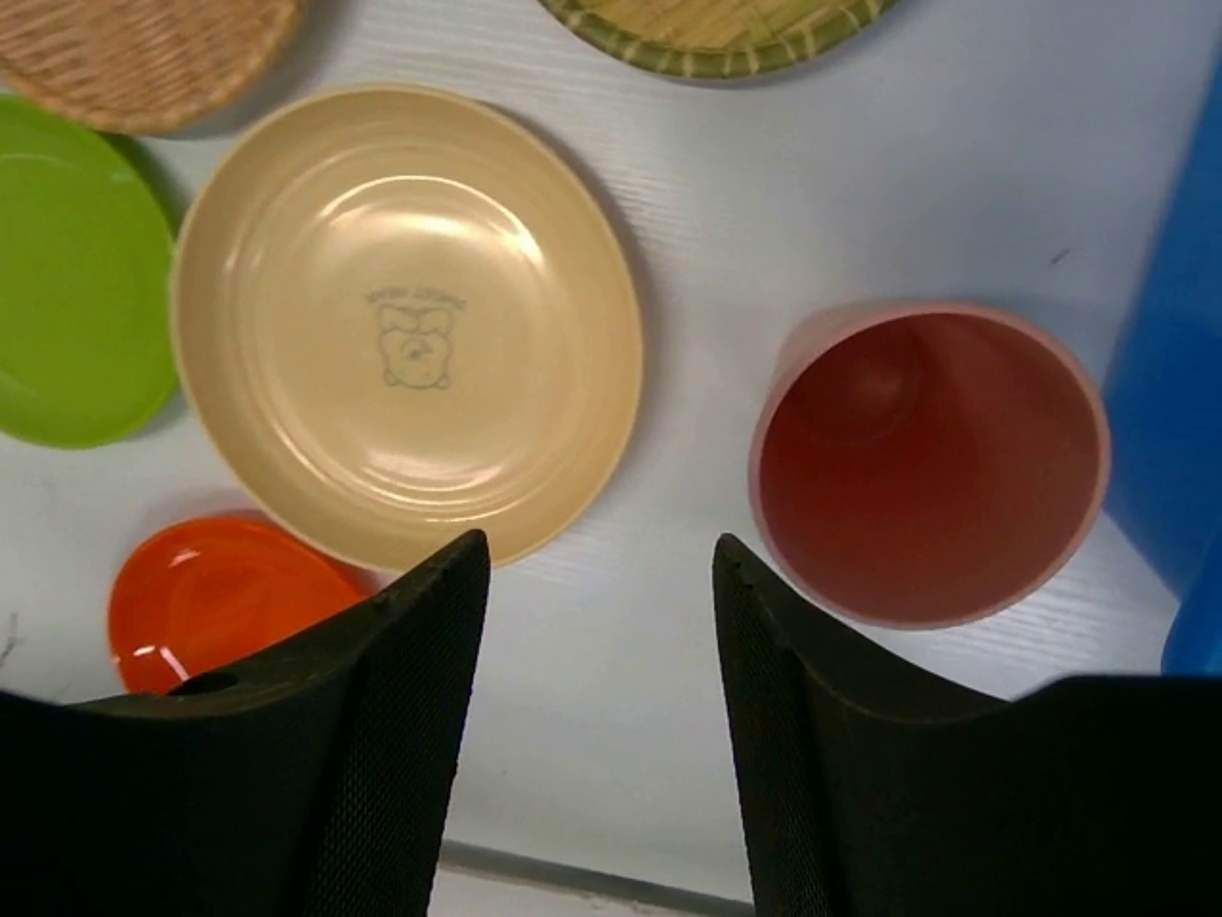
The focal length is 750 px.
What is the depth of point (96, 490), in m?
0.37
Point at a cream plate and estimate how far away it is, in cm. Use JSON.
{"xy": [405, 325], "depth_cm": 32.2}
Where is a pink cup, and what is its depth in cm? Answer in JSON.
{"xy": [930, 465], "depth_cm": 26.6}
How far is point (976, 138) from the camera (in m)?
0.28
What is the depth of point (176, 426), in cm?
35.3
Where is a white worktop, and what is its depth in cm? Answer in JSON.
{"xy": [602, 726], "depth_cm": 37.1}
